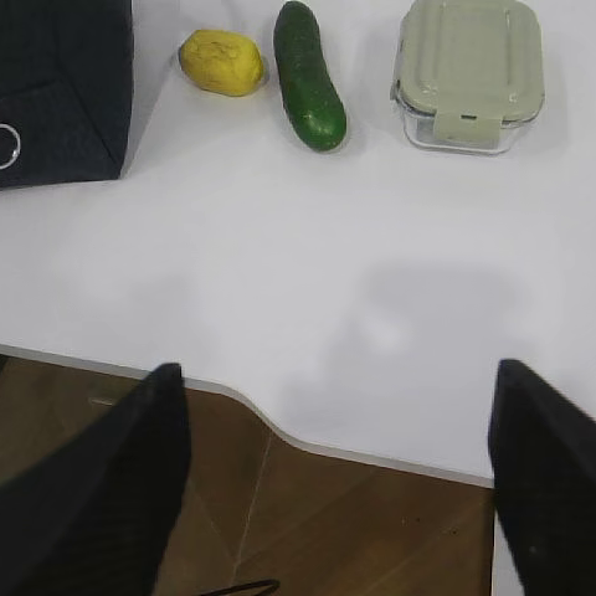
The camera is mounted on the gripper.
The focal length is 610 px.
Need to align with the bag at (37, 71): what's my horizontal and vertical correction?
1: left by 172 mm; down by 33 mm 2: left by 172 mm; up by 33 mm 3: right by 172 mm; down by 33 mm 4: right by 172 mm; up by 33 mm
2
Along the approach vector, what's the offset from the TCP to the bag at (37, 71)?
1: 288 mm 2: 174 mm
1
Lateral offset direction of the lemon at (222, 61) relative to the TCP: left or right?
1: right 2: left
2
In this picture, how far from the camera is the lemon at (222, 61)?
1: 182 mm 2: 295 mm 3: 476 mm 4: 113 mm
3
State the up/down offset of the lemon at (222, 61) from the gripper's pointing line in the tool frame.
1: up by 28 mm 2: down by 28 mm
1
